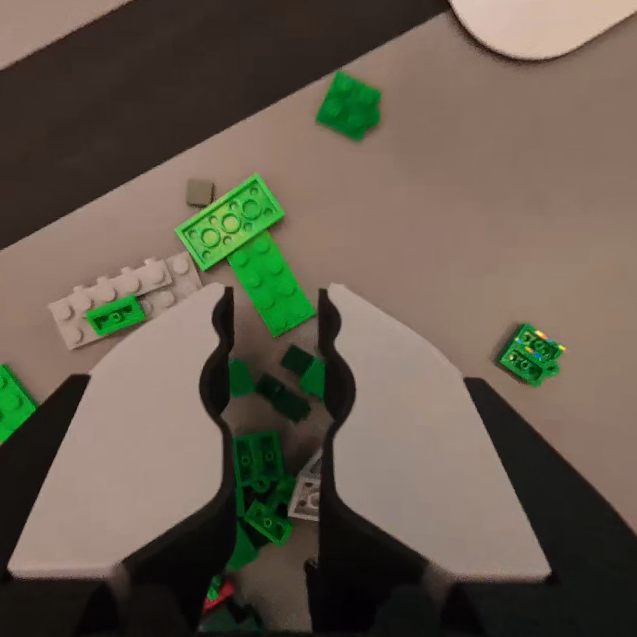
The distance from the camera to the spot at pixel (339, 437) is 82mm.
The estimated depth of the spot at pixel (604, 177) from the camera is 179mm.
When the spot at pixel (430, 398) and the spot at pixel (488, 376) are compared by distance to the camera, the closer is the spot at pixel (430, 398).
In this image, the depth of the spot at pixel (338, 434) is roughly 82mm.
The camera sees the spot at pixel (20, 81) at a depth of 151mm.
Measured from the camera, the spot at pixel (479, 301) is 177mm away.
